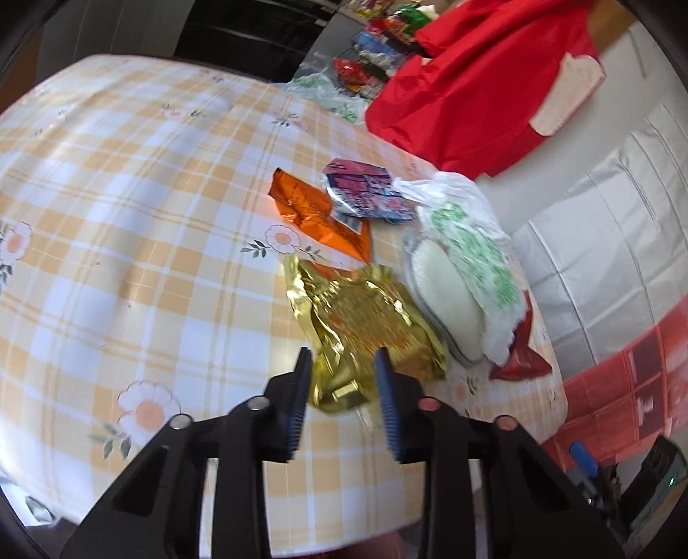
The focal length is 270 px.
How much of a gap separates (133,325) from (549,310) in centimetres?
99.4

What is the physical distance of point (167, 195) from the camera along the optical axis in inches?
6.60

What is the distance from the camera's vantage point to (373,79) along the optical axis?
0.968 m

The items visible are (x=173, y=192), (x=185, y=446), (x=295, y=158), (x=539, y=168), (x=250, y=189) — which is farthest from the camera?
(x=539, y=168)

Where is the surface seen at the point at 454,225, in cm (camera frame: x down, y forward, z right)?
(-5.8, 23.4, 10.8)

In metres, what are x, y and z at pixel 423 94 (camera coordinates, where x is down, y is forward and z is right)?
(-0.392, 0.421, 0.166)

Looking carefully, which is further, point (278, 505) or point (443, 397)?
point (443, 397)

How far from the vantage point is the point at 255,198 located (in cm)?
21.7

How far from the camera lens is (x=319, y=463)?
0.138 meters

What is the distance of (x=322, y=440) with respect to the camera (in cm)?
14.8

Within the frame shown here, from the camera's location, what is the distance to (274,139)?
281 millimetres

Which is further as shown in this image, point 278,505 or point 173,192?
point 173,192

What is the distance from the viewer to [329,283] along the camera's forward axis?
0.186 metres

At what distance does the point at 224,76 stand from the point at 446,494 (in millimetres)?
536

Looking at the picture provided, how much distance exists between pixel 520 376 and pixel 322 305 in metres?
0.261

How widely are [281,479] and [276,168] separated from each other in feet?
0.889

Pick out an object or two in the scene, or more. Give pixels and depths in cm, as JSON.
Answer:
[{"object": "orange wrapper", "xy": [318, 219], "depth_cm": 22.7}]

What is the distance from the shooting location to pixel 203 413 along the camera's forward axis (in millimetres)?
119
